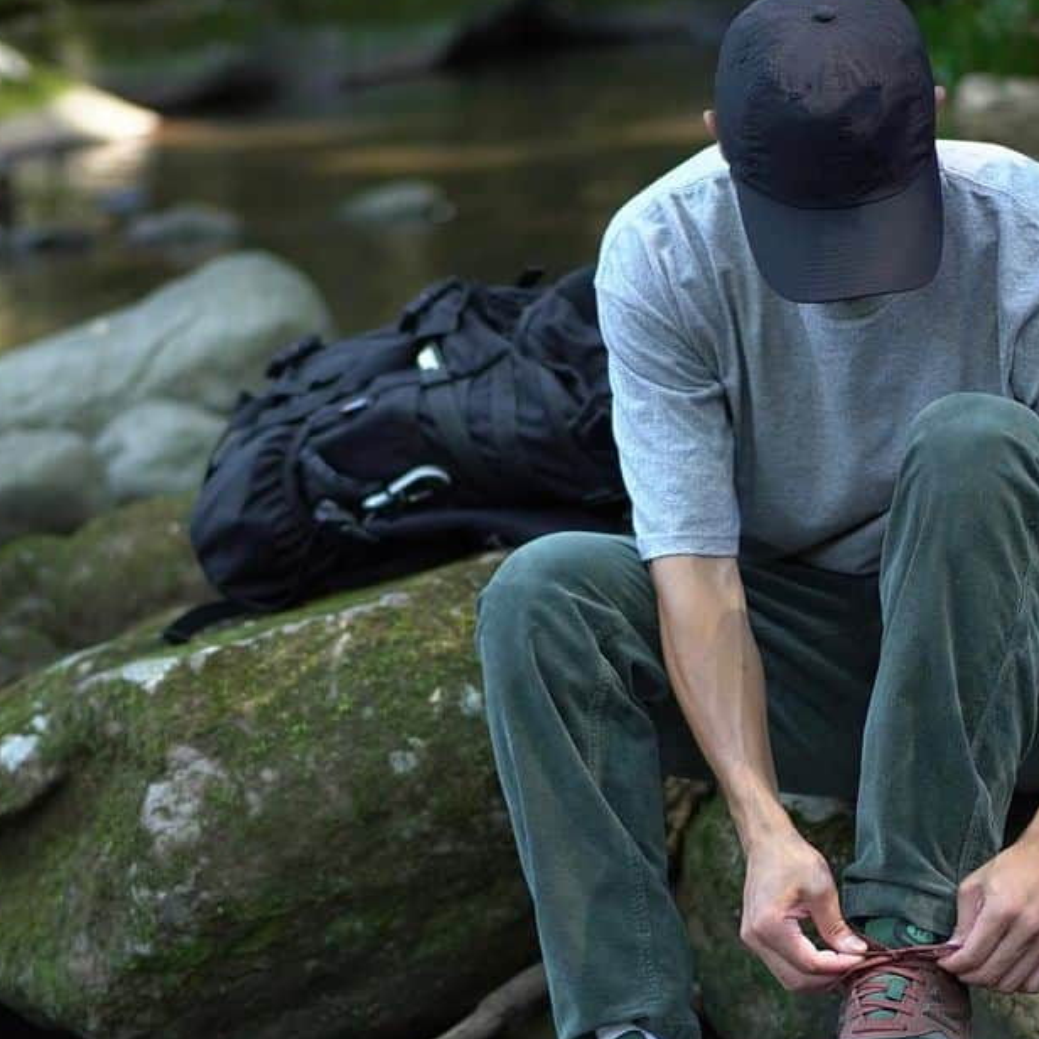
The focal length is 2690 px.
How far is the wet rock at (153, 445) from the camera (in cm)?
637.9
